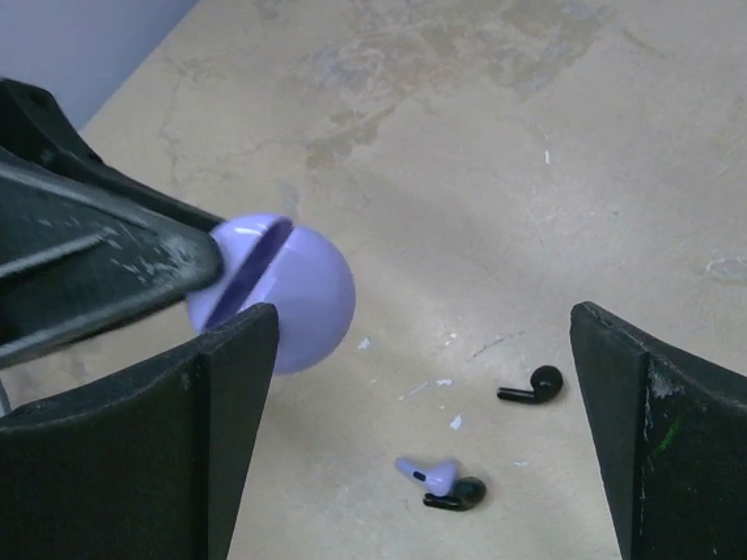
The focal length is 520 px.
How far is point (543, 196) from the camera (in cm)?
29.0
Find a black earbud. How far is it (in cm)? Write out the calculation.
Pixel: (547, 382)
Endpoints: (512, 401), (560, 375)
Span in the image = √((560 - 512)² + (401 - 375)²) = 55 px
Actual span ≈ 2.7 cm
Depth = focal length · actual span / span in the image = 520 · 2.7 / 55 = 25.5 cm
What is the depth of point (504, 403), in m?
0.255
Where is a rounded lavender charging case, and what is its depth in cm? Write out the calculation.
Pixel: (280, 264)
Endpoints: (223, 266), (347, 328)
Span in the image = √((347 - 223)² + (328 - 266)²) = 139 px
Actual span ≈ 4.2 cm
Depth = focal length · actual span / span in the image = 520 · 4.2 / 139 = 15.7 cm
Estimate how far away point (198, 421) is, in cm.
9.8
